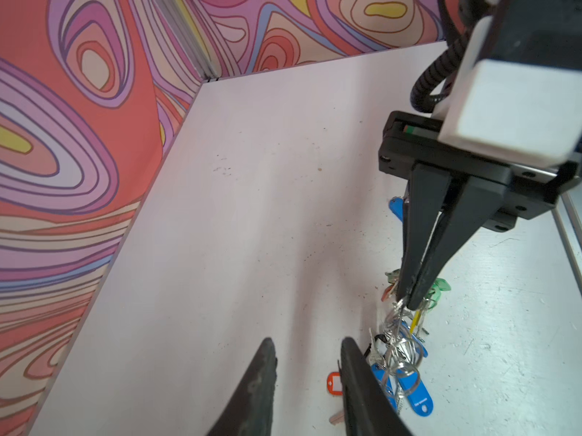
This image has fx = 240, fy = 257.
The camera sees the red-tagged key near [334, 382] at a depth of 29.0 centimeters.
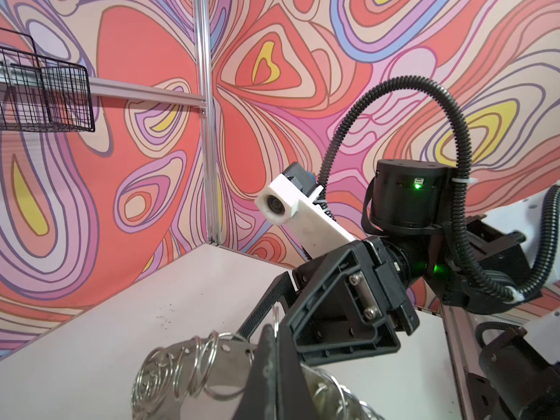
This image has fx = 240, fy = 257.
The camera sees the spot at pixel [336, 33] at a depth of 54.5 centimeters.
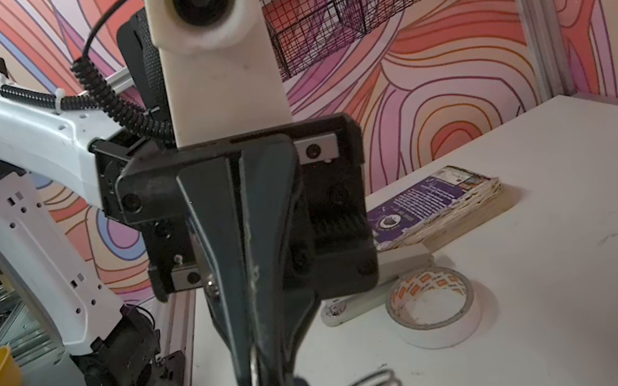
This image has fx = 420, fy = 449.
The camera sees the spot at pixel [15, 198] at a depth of 37.7 centimeters.
